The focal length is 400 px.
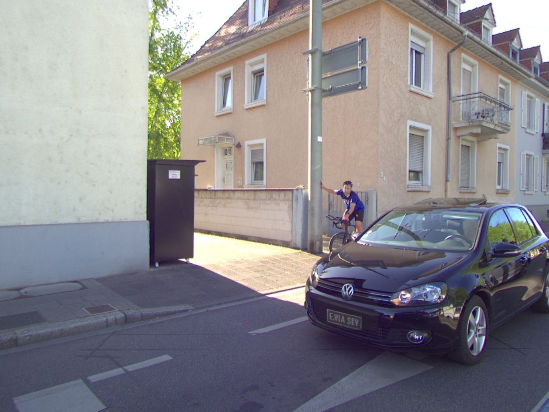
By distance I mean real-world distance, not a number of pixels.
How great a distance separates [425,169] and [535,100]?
13312 mm

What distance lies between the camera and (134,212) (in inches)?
272

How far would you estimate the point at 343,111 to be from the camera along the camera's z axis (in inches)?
521

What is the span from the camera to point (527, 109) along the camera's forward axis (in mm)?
21960

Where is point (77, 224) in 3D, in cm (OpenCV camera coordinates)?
(-317, 28, 619)

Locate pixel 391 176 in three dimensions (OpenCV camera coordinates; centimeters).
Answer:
(365, -91, 1282)

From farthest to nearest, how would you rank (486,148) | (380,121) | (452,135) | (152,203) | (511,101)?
(511,101)
(486,148)
(452,135)
(380,121)
(152,203)

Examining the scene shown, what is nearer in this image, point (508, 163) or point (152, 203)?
point (152, 203)

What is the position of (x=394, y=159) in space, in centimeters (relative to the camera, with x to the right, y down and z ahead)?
(376, -142, 1290)

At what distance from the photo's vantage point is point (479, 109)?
15.3 metres

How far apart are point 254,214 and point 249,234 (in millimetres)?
606

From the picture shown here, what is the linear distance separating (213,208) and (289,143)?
411 cm

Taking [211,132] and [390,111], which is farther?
[211,132]

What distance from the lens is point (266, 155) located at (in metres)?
15.9

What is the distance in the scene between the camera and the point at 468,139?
1724cm

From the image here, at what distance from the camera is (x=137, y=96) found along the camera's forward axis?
22.7 feet

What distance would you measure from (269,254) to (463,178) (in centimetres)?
1151

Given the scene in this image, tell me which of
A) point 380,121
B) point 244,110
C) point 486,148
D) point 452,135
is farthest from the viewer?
point 486,148

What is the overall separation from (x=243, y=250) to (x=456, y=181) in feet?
34.5

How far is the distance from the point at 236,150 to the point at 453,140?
8699mm

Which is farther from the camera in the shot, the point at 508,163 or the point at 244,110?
the point at 508,163

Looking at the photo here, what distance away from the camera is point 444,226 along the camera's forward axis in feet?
21.4

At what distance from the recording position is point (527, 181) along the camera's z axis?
22107 millimetres
